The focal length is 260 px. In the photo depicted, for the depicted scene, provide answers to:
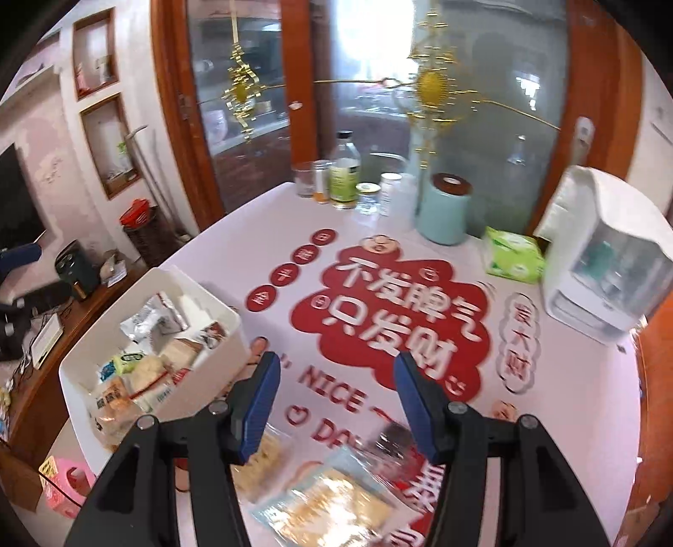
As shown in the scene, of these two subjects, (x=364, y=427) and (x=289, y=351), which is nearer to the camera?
(x=364, y=427)

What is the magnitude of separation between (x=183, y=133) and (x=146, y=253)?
0.707 metres

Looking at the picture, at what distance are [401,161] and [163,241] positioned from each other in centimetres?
133.2

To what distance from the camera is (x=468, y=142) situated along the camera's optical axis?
46.7 centimetres

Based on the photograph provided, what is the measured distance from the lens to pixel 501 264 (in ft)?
1.422

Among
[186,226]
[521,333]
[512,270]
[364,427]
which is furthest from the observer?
[186,226]

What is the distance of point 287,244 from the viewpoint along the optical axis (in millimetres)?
546

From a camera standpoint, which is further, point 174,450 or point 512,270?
point 512,270

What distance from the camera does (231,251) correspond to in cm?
53.8

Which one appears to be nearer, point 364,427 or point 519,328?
point 364,427

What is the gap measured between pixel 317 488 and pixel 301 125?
0.775 metres

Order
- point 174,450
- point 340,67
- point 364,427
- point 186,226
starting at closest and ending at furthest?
1. point 174,450
2. point 364,427
3. point 340,67
4. point 186,226

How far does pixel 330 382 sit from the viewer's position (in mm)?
327

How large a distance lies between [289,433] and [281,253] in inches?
13.87

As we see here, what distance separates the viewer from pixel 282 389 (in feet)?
1.045

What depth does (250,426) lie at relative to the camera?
0.229ft

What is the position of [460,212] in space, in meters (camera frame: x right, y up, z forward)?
(0.251, 0.127, 0.474)

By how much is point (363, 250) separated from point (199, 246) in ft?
1.276

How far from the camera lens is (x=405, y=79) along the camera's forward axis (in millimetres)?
440

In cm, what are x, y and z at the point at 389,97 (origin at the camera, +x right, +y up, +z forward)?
(12.2, 40.9, 49.1)

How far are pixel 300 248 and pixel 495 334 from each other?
410mm

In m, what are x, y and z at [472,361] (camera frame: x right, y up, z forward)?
(0.205, -0.130, 0.333)

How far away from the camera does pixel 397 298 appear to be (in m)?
0.429
